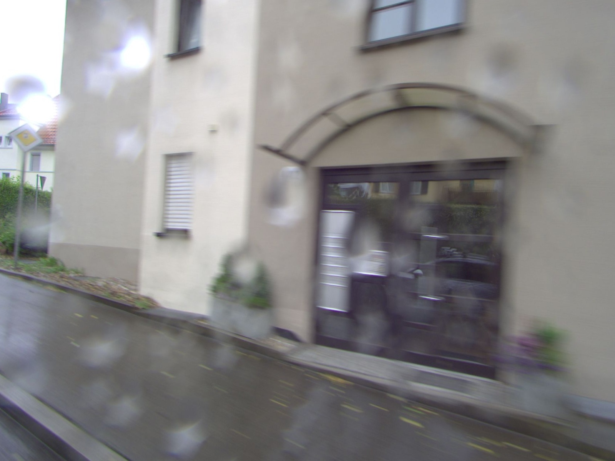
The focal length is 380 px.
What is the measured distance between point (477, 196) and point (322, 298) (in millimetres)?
3815

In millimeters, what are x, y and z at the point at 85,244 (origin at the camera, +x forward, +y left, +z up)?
(7634, 4499, -271)

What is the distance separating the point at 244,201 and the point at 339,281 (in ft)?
5.79

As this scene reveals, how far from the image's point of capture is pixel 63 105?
8293 millimetres

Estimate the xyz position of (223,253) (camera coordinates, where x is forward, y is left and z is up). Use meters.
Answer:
(5.36, 1.19, -0.32)

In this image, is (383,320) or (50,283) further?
(383,320)

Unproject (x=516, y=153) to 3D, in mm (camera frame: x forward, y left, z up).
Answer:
(3756, -2050, 724)

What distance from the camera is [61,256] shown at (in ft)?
26.4

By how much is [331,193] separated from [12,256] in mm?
8725

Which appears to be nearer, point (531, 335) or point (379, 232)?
point (531, 335)

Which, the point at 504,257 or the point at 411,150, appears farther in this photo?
the point at 411,150

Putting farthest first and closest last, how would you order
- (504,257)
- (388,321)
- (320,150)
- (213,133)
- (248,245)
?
1. (388,321)
2. (213,133)
3. (248,245)
4. (320,150)
5. (504,257)

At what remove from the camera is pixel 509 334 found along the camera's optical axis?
3702 mm

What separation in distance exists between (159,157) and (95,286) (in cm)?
245

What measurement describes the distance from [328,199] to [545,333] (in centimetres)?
264

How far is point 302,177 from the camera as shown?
484 cm

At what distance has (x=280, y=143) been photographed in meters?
5.03

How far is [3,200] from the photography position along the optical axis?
19.5 meters

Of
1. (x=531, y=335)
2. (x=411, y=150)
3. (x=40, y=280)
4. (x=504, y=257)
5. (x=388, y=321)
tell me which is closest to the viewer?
(x=531, y=335)

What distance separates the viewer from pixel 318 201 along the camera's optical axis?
15.8ft

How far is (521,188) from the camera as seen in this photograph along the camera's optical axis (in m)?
3.71

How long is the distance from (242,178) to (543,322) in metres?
3.86

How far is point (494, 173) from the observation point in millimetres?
3936
